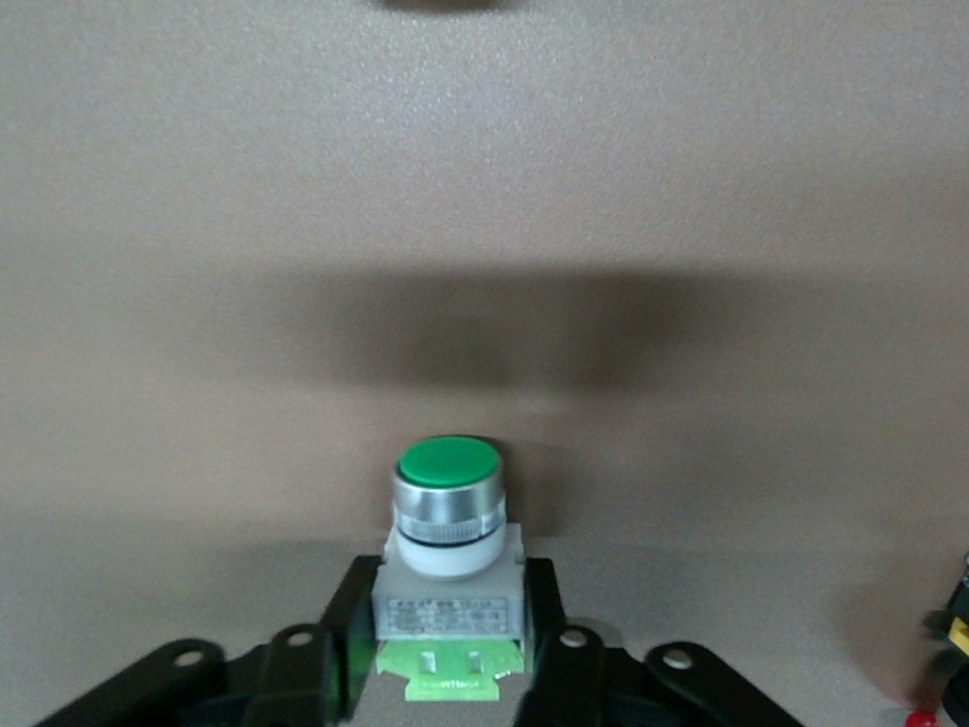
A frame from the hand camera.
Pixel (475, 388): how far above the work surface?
It's 0 cm up.
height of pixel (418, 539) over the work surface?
It's 2 cm up.
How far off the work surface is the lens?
It's 14 cm up.
